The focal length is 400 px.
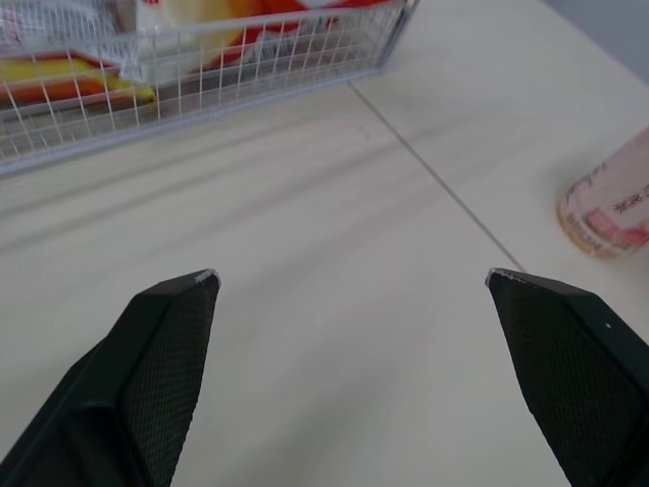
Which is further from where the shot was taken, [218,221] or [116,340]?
[218,221]

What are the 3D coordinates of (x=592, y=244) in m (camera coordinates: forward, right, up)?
(0.324, 0.220, -0.001)

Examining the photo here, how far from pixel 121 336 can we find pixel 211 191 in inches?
8.04

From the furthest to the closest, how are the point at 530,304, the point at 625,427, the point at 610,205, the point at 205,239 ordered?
the point at 610,205
the point at 205,239
the point at 530,304
the point at 625,427

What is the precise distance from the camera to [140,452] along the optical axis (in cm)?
6.1

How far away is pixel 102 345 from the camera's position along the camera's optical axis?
63 mm

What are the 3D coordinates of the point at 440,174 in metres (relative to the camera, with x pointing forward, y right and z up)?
(0.333, 0.097, 0.058)

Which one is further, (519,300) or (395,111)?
(395,111)

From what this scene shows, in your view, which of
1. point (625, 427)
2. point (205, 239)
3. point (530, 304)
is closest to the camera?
point (625, 427)

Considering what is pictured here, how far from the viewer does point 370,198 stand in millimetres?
297

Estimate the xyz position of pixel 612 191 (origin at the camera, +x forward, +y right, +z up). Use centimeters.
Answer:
(29.8, 21.8, 3.9)

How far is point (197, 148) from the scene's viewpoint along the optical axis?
272 millimetres

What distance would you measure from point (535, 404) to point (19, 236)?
0.248 m

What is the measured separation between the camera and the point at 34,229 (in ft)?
0.709

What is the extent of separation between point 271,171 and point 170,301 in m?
0.219

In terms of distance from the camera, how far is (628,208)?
290mm

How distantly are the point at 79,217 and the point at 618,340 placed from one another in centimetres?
24.9

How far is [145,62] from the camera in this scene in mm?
226

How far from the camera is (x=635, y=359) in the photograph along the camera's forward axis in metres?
0.061

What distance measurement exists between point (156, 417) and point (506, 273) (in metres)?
0.083

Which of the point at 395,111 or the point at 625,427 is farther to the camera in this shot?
the point at 395,111

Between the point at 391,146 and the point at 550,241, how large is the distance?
0.506 feet

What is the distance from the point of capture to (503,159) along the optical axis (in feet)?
1.203
